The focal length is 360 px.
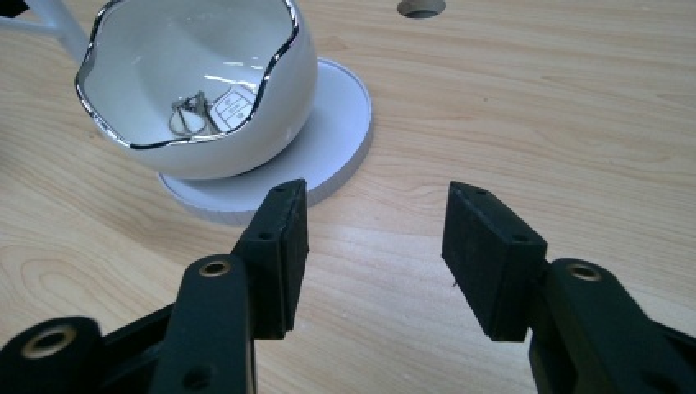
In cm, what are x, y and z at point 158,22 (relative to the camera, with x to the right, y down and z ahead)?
(-12.7, -11.7, 23.8)

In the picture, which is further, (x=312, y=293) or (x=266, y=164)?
(x=266, y=164)

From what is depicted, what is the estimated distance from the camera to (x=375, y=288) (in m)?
0.20

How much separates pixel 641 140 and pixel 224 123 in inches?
10.81

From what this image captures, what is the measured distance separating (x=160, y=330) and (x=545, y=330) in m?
0.07

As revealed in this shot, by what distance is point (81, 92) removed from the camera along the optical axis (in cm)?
19.3

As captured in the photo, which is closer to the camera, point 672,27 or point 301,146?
point 301,146

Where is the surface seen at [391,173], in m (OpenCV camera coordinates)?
(0.030, -0.016, 0.242)

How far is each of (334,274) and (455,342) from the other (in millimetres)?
73

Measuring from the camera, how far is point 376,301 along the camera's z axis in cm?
19.3

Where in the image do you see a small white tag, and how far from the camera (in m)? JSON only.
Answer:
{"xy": [232, 107], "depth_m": 0.247}

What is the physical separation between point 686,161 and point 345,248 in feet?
0.71

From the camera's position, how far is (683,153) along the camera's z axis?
8.68 inches

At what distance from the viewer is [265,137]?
0.651ft

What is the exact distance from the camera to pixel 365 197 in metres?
0.23

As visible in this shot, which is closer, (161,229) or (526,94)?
(161,229)

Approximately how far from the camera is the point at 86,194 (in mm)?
273

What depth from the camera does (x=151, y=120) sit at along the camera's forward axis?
25.1 cm
